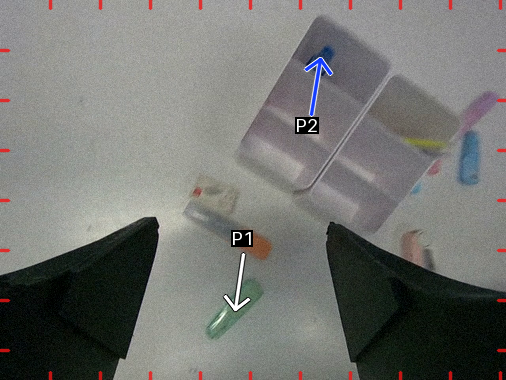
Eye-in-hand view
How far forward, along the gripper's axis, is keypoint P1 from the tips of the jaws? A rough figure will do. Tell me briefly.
Keypoint P1: 2 in.
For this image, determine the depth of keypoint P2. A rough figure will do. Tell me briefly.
The depth is 12 in.
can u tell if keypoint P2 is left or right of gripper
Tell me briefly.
Pretty sure it's right.
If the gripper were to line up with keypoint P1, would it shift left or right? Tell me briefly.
Looks like left.
